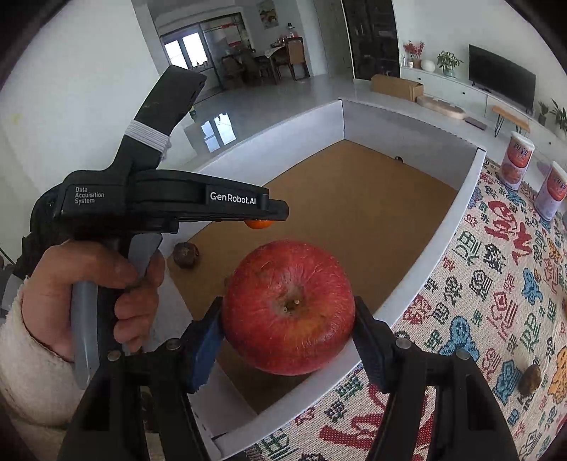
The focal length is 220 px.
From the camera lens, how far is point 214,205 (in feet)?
0.32

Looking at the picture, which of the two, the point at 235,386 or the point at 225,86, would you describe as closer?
the point at 235,386

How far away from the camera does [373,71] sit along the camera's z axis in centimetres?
216.2

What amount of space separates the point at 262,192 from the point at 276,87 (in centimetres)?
394.2

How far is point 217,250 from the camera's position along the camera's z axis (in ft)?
1.01

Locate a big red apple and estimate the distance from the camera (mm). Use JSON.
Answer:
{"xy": [288, 306], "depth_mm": 91}

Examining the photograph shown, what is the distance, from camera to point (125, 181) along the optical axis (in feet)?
0.24

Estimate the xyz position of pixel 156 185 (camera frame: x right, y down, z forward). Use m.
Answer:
(-0.057, -0.025, 0.080)

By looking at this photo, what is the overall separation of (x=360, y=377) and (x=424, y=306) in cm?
10.5

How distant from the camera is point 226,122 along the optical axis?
7.432ft

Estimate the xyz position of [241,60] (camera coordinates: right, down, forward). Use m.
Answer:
(-0.936, -3.764, 3.212)

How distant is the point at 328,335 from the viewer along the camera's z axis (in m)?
0.08

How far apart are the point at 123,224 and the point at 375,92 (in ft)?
10.07

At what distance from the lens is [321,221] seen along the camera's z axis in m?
0.30

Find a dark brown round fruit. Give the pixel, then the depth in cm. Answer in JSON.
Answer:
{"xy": [185, 255], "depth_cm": 29.4}

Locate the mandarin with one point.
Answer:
(260,224)

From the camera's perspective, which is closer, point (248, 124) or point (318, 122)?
point (318, 122)

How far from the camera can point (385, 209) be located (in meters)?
0.29

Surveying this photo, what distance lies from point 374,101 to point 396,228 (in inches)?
96.77

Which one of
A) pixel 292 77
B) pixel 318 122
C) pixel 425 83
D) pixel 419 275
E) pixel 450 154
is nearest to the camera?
pixel 419 275

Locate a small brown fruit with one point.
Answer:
(529,379)
